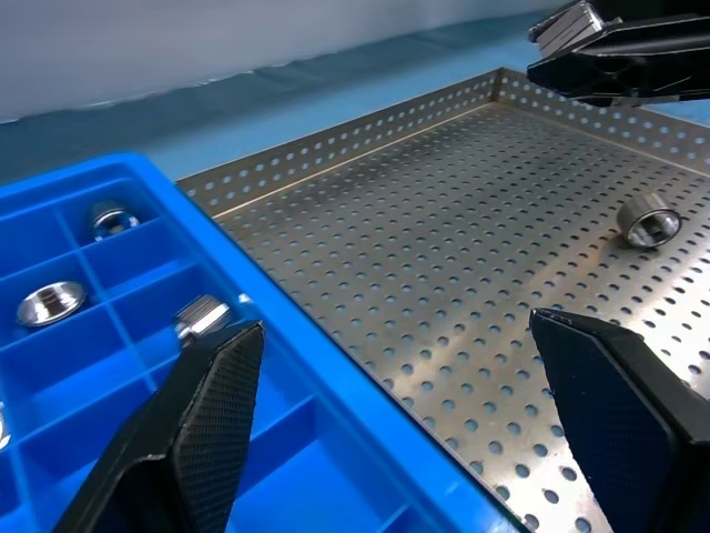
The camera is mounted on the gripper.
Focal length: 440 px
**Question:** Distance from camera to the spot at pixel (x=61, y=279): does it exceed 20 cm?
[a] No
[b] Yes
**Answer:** b

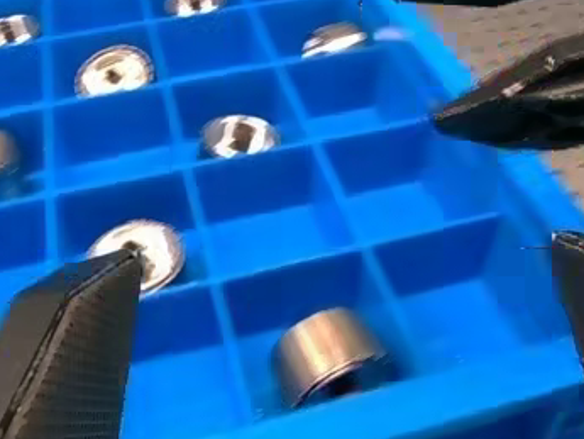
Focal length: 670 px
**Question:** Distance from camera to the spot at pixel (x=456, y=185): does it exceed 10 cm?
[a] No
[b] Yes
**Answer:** b

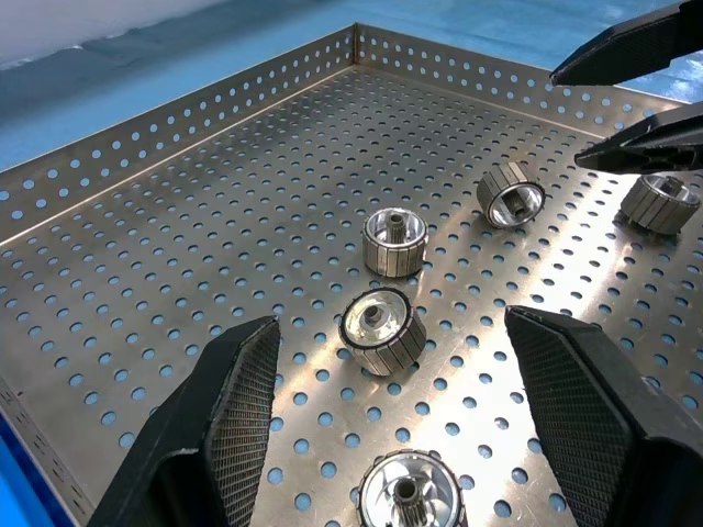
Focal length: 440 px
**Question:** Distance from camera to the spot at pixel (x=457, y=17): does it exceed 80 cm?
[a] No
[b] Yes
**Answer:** a

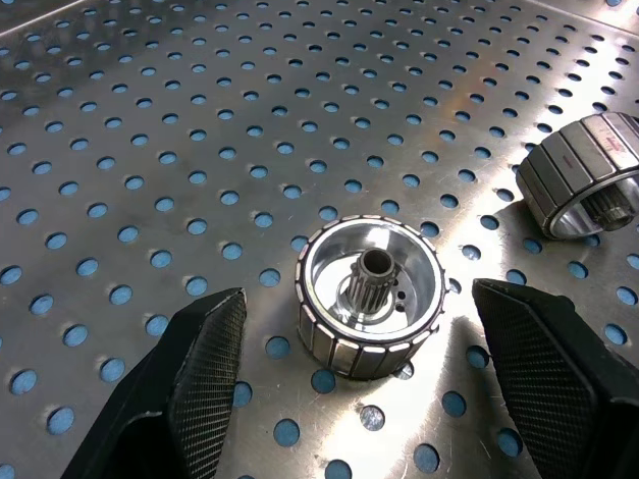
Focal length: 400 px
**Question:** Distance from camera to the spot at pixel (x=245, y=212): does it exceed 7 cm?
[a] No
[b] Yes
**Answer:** b

